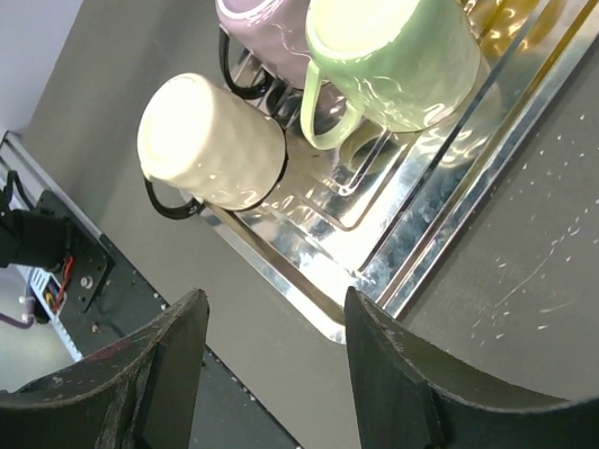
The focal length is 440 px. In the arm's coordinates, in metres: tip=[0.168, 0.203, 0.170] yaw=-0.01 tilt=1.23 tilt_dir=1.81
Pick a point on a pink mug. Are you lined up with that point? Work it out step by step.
Pink mug: at (262, 0)
Where the gripper would land, going straight down: (423, 329)
Error right in the image: about -0.059 m
Error up in the image: about 0.210 m
Image right, in the arm's axes = (cos(yaw), sin(yaw)) = (cos(-0.01), sin(-0.01)) = (1.000, -0.010)
Image up, in the arm's axes = (-sin(yaw), cos(yaw)) = (0.010, 1.000)
Move = error right * image right + error up * image up = -0.059 * (1.000, -0.010) + 0.210 * (0.010, 1.000) = (-0.057, 0.211) m
New position = tip + move = (0.168, 0.203) + (-0.057, 0.211) = (0.111, 0.414) m
Length of the move = sqrt((-0.057)^2 + 0.211^2) = 0.219 m
Lined up (within 0.02 m)? 0.219 >= 0.02, so no
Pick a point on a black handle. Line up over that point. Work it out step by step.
Black handle: at (176, 213)
Where the gripper would land, going straight down: (423, 329)
Error right in the image: about -0.203 m
Error up in the image: about 0.109 m
Image right, in the arm's axes = (cos(yaw), sin(yaw)) = (cos(-0.01), sin(-0.01)) = (1.000, -0.010)
Image up, in the arm's axes = (-sin(yaw), cos(yaw)) = (0.010, 1.000)
Move = error right * image right + error up * image up = -0.203 * (1.000, -0.010) + 0.109 * (0.010, 1.000) = (-0.202, 0.111) m
New position = tip + move = (0.168, 0.203) + (-0.202, 0.111) = (-0.034, 0.314) m
Length of the move = sqrt((-0.202)^2 + 0.111^2) = 0.230 m
Lined up to begin with (within 0.02 m)? 0.230 >= 0.02, so no
